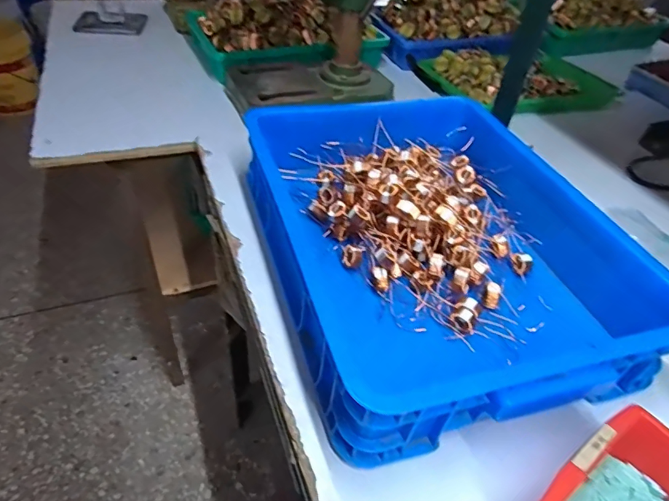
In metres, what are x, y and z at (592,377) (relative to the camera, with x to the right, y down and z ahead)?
(0.195, 0.097, 0.349)

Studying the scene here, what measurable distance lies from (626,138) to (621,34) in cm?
47.8

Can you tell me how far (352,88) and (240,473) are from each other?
0.855 meters

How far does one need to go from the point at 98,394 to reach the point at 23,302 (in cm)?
40.0

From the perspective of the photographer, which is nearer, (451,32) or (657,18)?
(451,32)

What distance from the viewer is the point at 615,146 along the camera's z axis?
785mm

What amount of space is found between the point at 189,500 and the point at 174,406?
231 millimetres

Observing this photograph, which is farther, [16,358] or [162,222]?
[16,358]

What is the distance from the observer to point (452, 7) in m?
0.984

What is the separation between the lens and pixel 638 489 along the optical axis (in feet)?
1.162

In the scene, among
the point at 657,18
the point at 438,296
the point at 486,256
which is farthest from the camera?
the point at 657,18

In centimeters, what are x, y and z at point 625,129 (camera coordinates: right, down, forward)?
(50.8, -21.0, 82.3)

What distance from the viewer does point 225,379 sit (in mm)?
1157

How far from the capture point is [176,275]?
0.951 m

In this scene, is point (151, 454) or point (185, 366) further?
point (185, 366)

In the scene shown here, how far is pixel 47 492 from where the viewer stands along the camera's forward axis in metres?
0.948

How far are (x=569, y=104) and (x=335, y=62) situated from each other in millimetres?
433

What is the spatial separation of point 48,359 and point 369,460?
1138 millimetres

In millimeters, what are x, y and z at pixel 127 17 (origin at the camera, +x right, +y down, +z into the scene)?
(-471, -528, 1048)

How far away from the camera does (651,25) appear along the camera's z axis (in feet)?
3.820

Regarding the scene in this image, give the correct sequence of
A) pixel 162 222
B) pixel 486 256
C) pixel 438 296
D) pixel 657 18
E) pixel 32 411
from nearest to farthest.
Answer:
pixel 438 296
pixel 486 256
pixel 162 222
pixel 32 411
pixel 657 18

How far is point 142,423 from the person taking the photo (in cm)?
108.6

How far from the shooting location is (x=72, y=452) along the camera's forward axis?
3.337 feet
